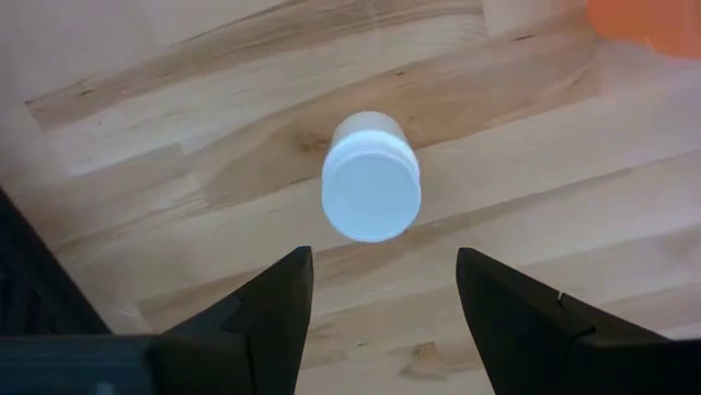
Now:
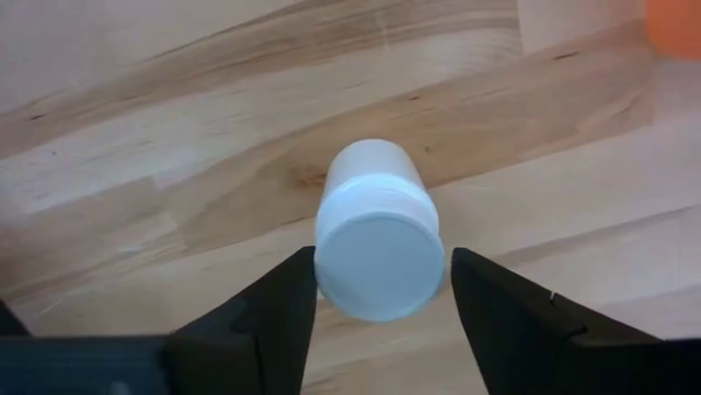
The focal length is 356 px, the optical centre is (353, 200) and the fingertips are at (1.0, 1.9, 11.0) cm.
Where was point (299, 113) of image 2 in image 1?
[303, 88]
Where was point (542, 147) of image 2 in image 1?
[508, 115]
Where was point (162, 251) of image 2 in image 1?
[188, 208]
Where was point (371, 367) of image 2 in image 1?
[368, 312]
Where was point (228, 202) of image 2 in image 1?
[243, 164]
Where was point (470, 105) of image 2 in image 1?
[446, 80]
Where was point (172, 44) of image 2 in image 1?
[198, 30]
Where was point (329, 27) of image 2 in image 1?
[328, 15]
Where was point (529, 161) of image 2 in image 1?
[497, 127]
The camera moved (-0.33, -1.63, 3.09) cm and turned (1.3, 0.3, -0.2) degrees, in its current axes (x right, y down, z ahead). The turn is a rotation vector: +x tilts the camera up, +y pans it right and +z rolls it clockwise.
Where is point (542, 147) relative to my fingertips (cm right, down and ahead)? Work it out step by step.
Match in image 1: (508, 115)
Lens distortion: small
With the camera's turn undone = (508, 115) rotated by (-1.3, -0.3, 0.2) degrees = (505, 124)
Disparity in x = 505 - 542 = -37 px
Pixels from centre = 505 - 353 = 152 px
Depth = (focal length · move right - pixels from centre · move ahead) / disparity = (356 · (-0.33) - 152 · 3.09) / (-37) = (-117.48 - 469.68) / (-37) = -587.16 / (-37) = 15.9 cm
Right of the camera = (x - centre x) · depth / focal length = (542 - 353) · 15.9 / 356 = 8.4 cm
Down from the camera = (y - centre y) · depth / focal length = (147 - 200) · 15.9 / 356 = -2.4 cm
Offset = (right, down, depth) - fingertips = (8.4, -2.4, 15.9) - (1.0, 1.9, 11.0) = (7.4, -4.3, 4.9) cm
Between the fingers? no
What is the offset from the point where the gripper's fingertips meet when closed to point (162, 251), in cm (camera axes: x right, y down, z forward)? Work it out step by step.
Match in image 1: (188, 208)
Lens distortion: small
With the camera's turn undone = (188, 208) rotated by (-1.3, -0.3, 0.2) degrees = (186, 216)
Disparity in y = 216 - 251 = -35 px
Pixels from centre = 216 - 200 = 16 px
Depth = (focal length · move down - pixels from centre · move ahead) / disparity = (356 · (-1.63) - 16 · 3.09) / (-35) = (-580.28 - 49.44) / (-35) = -629.72 / (-35) = 18.0 cm
Right of the camera = (x - centre x) · depth / focal length = (162 - 353) · 18.0 / 356 = -9.7 cm
Down from the camera = (y - centre y) · depth / focal length = (251 - 200) · 18.0 / 356 = 2.6 cm
Offset = (right, down, depth) - fingertips = (-9.7, 2.6, 18.0) - (1.0, 1.9, 11.0) = (-10.7, 0.7, 7.0) cm
Between the fingers? no
